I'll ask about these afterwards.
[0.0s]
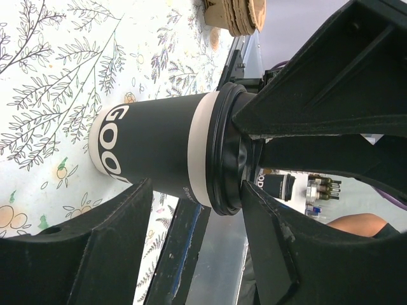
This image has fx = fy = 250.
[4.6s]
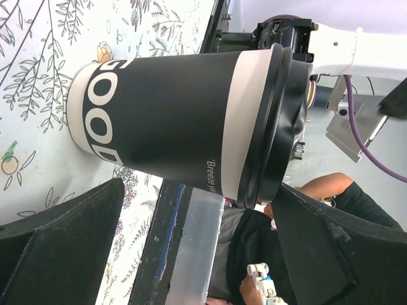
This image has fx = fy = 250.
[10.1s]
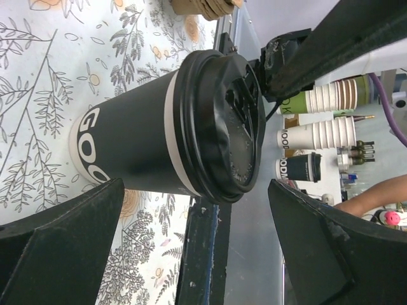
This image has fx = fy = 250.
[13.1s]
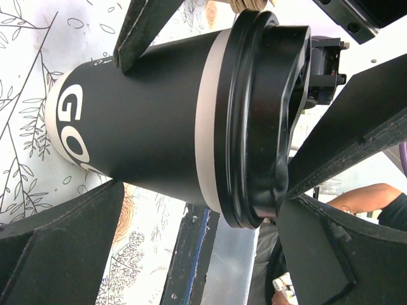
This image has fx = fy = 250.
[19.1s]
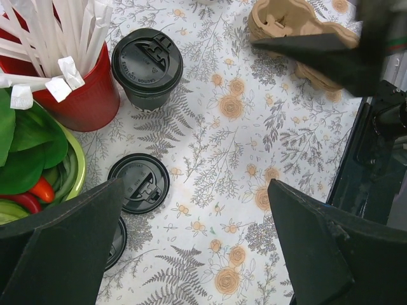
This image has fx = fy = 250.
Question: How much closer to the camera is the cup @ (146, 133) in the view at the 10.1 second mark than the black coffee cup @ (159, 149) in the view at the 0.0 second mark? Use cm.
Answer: 2.5

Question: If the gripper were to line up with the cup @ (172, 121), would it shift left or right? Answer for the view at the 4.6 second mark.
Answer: left

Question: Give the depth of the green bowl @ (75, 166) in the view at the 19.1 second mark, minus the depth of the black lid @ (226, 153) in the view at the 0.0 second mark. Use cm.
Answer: 17.9

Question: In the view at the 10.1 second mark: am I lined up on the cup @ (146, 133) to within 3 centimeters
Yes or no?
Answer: no

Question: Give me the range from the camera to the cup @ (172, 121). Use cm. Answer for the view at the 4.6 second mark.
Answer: 11.4

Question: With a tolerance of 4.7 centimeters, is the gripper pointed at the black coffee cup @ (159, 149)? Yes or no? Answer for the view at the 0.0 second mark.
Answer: yes

